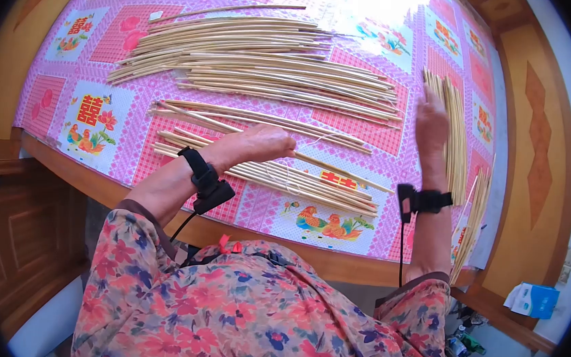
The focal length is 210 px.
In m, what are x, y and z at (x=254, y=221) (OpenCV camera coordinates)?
(-0.074, 0.103, 0.498)

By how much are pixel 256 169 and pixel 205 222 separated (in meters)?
0.18

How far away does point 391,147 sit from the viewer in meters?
0.56

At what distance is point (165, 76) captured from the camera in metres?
0.44

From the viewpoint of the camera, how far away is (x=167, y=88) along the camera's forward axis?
443mm

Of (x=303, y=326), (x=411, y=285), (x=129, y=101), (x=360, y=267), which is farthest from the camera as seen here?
(x=360, y=267)

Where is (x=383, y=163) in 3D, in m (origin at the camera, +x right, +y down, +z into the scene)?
(0.279, -0.043, 0.555)

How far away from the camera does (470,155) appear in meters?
0.67

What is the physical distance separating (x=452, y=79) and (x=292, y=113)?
2.591 feet

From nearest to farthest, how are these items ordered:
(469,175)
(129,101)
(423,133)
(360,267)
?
(423,133), (129,101), (360,267), (469,175)

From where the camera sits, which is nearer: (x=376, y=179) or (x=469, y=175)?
(x=376, y=179)

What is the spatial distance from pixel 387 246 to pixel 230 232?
46.7 centimetres

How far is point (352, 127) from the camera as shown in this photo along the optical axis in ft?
1.75

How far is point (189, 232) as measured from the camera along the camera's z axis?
0.49 meters

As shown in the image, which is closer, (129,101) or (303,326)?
(303,326)

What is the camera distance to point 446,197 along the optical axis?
272 millimetres

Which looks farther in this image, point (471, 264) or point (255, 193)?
point (471, 264)

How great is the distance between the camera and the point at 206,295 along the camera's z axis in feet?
0.59

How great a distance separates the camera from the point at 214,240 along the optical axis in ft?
1.59

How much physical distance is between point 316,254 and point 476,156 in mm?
886

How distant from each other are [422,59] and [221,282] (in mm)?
912

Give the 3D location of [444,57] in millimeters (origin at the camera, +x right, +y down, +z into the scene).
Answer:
(710, -538, 611)

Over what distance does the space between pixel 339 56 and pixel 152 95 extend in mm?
522
